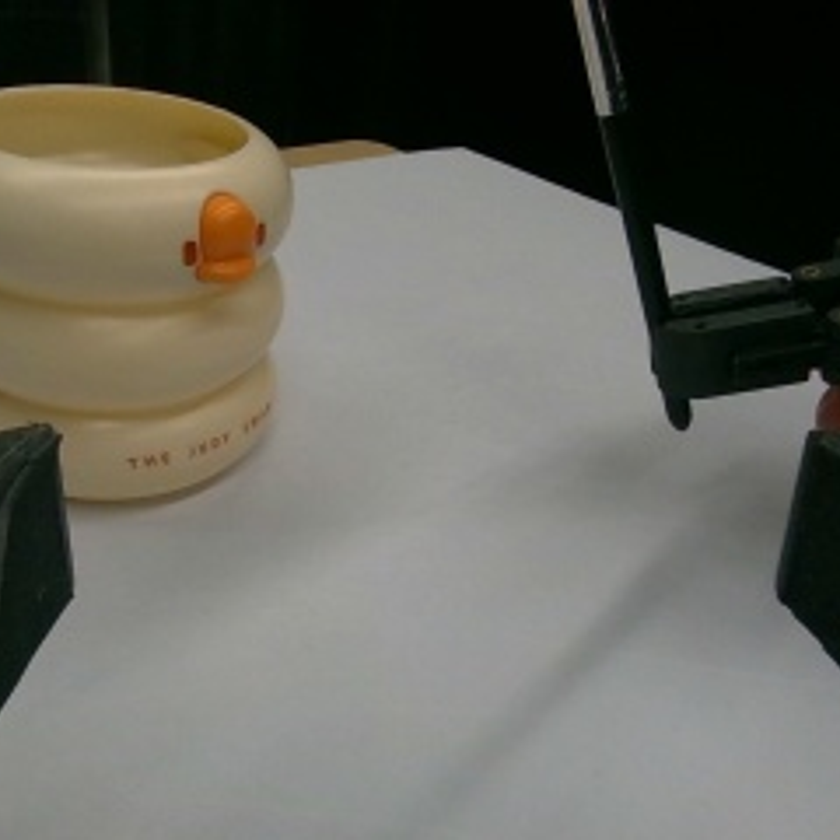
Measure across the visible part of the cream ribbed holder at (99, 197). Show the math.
Real size ≈ 12.9 cm
Edge pixels: (96, 85), (96, 498)
Size in the image = 498 - 85 = 413 px
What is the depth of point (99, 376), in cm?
19.7
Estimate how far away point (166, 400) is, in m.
0.209
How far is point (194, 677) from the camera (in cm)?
18.4
